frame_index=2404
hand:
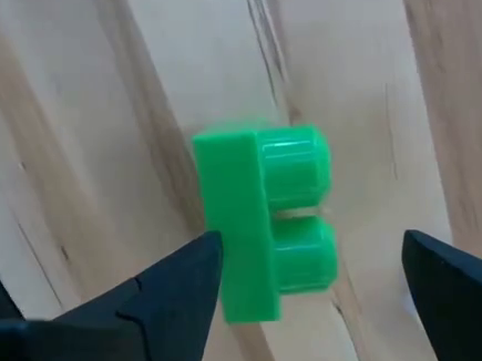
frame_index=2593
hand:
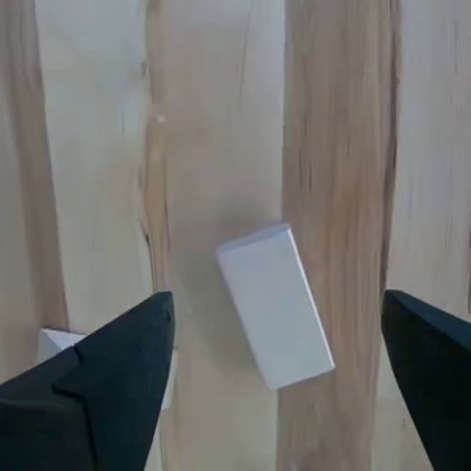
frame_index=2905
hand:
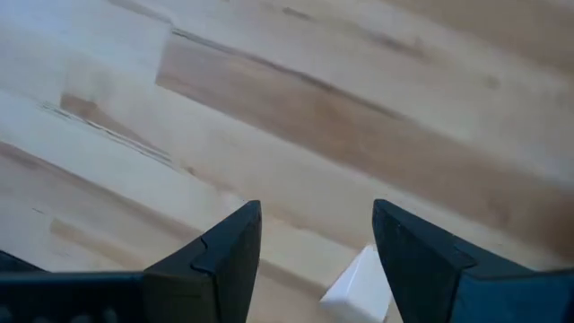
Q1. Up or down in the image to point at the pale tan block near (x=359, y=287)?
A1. Down

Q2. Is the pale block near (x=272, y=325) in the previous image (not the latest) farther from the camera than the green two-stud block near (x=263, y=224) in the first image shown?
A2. Yes

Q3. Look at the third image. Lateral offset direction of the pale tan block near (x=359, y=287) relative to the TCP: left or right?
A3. Right

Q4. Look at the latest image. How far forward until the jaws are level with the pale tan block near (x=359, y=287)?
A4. Roughly 2.5 inches

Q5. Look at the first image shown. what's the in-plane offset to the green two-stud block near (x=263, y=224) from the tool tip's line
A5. 0.6 inches to the left, then 0.3 inches up

